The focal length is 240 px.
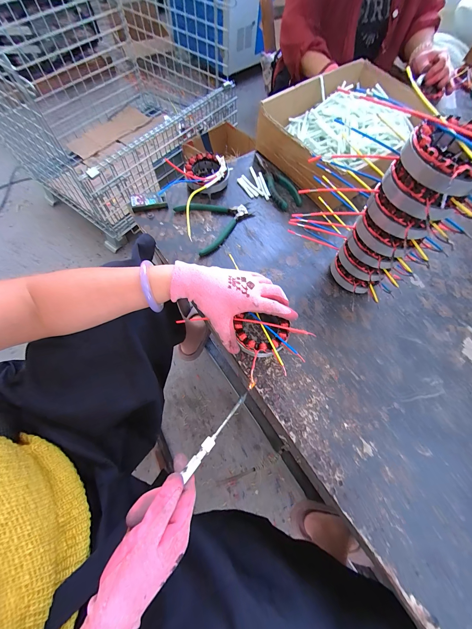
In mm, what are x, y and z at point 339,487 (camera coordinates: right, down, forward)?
(132, 220, 308)

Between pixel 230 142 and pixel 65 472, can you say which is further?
pixel 230 142

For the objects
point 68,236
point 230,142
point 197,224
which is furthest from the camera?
point 68,236

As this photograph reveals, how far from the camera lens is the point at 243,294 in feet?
1.051

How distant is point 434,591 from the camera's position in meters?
0.273

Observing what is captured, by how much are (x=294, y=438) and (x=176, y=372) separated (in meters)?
0.647

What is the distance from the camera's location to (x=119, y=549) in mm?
221

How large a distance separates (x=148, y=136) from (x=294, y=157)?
663 millimetres

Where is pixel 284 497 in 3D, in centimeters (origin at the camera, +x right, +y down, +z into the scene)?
(15.3, 57.3, 75.9)

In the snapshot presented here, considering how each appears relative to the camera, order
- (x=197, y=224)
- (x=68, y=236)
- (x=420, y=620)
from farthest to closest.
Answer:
1. (x=68, y=236)
2. (x=197, y=224)
3. (x=420, y=620)

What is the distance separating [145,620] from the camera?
0.876 ft

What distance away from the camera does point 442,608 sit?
10.56 inches

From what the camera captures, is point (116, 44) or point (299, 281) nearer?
point (299, 281)

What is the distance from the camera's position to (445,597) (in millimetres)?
271

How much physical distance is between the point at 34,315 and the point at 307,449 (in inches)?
14.98

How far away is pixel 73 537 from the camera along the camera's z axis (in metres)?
0.295

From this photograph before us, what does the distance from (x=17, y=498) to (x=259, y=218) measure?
51.4cm

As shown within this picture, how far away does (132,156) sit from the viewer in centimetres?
86.4

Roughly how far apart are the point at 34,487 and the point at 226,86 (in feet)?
4.531

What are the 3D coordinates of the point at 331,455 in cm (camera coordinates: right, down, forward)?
(12.6, 18.7, 32.2)

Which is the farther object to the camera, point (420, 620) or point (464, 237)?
point (464, 237)

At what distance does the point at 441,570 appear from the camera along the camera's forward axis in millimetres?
280

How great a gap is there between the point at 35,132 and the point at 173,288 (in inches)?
37.32
